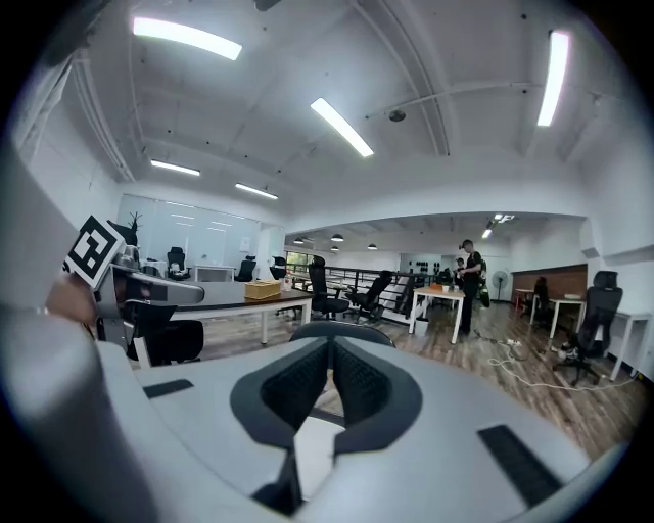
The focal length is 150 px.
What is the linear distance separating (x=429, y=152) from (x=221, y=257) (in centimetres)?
590.5

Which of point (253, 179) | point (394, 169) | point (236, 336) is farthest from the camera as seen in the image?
point (253, 179)

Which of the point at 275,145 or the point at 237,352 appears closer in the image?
the point at 237,352

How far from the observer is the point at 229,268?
3.853m

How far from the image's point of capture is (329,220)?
4.150 meters

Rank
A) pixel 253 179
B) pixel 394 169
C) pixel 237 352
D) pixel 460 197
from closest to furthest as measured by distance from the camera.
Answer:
pixel 237 352
pixel 460 197
pixel 394 169
pixel 253 179

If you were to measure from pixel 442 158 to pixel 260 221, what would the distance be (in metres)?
5.308

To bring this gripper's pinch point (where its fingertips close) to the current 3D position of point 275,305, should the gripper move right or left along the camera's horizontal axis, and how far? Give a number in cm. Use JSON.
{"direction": "left", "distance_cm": 35.9}

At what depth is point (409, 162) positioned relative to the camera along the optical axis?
269.6 cm

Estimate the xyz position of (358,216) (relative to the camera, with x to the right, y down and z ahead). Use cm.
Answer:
(65.1, -109.8, 352.4)

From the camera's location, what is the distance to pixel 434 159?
2.343m

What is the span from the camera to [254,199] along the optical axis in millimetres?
4728

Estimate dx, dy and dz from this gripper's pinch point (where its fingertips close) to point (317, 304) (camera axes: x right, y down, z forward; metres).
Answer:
(-0.182, 0.553, 2.057)

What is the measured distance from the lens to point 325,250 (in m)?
5.302

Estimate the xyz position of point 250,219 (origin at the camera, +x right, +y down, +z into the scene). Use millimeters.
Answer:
(-2633, -1442, 4686)

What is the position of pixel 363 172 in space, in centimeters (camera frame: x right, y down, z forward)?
(81.2, -224.8, 347.4)

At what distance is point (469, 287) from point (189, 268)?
6304 mm

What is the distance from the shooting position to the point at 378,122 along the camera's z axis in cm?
207.4

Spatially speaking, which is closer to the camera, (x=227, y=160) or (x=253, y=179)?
(x=227, y=160)

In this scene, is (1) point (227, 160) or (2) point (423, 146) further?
(1) point (227, 160)

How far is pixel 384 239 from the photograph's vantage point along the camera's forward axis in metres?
5.047

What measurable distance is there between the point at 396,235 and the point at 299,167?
11.986 ft

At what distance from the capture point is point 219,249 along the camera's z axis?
4.047 meters

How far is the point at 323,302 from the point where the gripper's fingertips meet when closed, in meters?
2.105

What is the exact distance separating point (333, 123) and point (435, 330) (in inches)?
138.04

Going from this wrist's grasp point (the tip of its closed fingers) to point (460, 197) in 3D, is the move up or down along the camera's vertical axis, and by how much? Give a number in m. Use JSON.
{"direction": "up", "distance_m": 1.175}

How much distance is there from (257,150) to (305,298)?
4.000m
